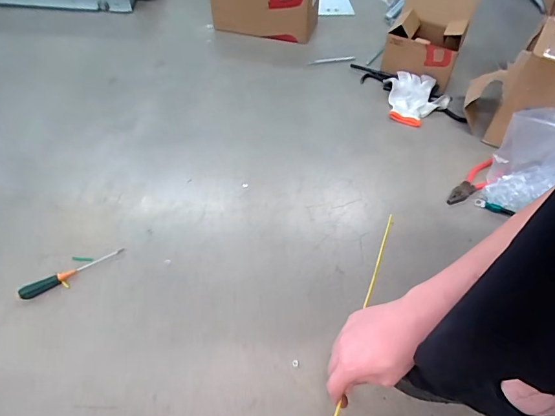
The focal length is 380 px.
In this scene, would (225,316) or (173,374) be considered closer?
(173,374)

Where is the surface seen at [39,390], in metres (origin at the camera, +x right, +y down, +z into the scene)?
(-0.303, 0.236, 0.507)

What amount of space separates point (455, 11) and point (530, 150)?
446 millimetres

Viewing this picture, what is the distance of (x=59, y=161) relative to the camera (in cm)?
80.1

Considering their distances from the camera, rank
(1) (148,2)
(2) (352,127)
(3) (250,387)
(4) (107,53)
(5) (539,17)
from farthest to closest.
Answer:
(5) (539,17), (1) (148,2), (4) (107,53), (2) (352,127), (3) (250,387)

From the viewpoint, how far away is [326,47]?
106.0cm

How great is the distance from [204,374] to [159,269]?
0.190m

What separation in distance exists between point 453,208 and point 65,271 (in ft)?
2.214

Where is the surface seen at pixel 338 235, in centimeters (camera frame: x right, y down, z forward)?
(10.9, 4.9, 65.8)

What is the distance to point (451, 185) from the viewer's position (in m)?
0.733

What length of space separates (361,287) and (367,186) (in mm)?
228

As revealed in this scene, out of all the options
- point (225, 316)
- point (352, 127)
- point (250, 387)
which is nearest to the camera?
point (250, 387)

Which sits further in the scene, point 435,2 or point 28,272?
point 435,2

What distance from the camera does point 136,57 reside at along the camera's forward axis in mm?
1052

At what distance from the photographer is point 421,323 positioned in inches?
15.54

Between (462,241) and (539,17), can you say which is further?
(539,17)

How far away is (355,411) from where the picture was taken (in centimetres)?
47.9

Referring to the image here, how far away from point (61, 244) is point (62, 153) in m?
0.245

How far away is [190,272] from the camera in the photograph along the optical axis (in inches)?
24.27

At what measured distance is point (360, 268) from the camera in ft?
2.010

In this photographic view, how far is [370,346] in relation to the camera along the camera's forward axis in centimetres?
40.9

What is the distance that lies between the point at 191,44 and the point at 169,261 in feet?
2.458

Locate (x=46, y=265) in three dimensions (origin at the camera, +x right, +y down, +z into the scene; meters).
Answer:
(-0.353, 0.091, 0.619)
